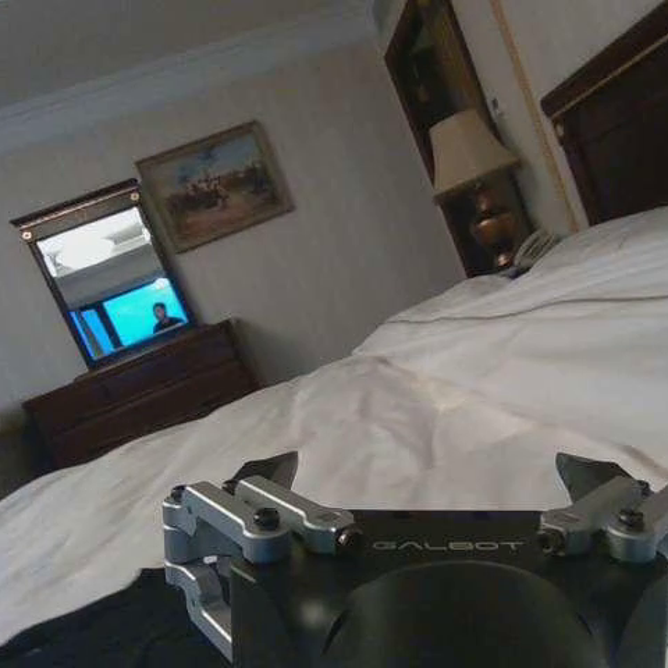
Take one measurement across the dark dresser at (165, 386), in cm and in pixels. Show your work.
True size ≈ 113.0 cm
Edges: (42, 438), (242, 354)
Apparent size = √((242 − 42)² + (438 − 354)²) = 217 px
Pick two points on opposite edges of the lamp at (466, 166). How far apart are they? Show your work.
True size ≈ 58.0 cm
Edges: (431, 128), (517, 223)
Apparent size = √((517 − 431)² + (223 − 128)²) = 128 px
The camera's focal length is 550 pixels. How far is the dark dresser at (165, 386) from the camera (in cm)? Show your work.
Distance = focal length × true size ÷ apparent size = 550 × 113.0 ÷ 217 = 286.4 cm
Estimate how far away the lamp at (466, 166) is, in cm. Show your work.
Distance = focal length × true size ÷ apparent size = 550 × 58.0 ÷ 128 = 249.2 cm
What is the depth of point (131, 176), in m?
3.360
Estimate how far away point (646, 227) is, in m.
1.403
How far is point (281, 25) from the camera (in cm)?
348.2
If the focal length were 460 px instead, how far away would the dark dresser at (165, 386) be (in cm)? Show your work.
Distance = focal length × true size ÷ apparent size = 460 × 113.0 ÷ 217 = 239.5 cm
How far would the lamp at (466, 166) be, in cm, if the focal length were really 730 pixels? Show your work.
Distance = focal length × true size ÷ apparent size = 730 × 58.0 ÷ 128 = 330.8 cm
